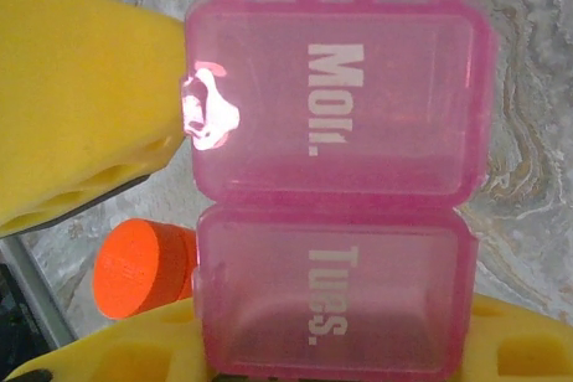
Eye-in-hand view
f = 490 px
If the arm is centered on the pink lid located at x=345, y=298 and needs to be centered on the orange cap located at x=144, y=267, does it move left or right in the camera view?
A: right B: left
Answer: B
Moving rightward in the image from the orange cap located at x=144, y=267, is the gripper heading toward or away from the pink lid?
A: away from B: toward
Answer: B
